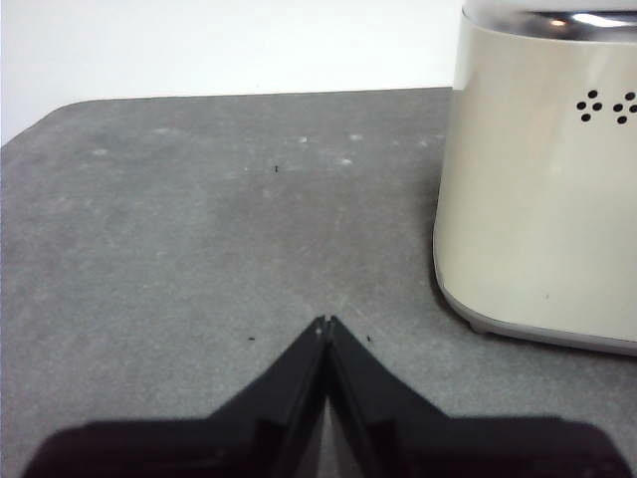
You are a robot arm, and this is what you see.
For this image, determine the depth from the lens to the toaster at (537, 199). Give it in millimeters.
~207 mm
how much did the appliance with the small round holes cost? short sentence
I can't tell its price from the photo.
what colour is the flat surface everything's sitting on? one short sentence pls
The surface is grey.
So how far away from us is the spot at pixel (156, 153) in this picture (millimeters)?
~531 mm
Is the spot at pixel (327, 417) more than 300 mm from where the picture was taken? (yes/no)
No
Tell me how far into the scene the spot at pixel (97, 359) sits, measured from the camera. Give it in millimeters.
~271 mm
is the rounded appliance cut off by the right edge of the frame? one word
Yes
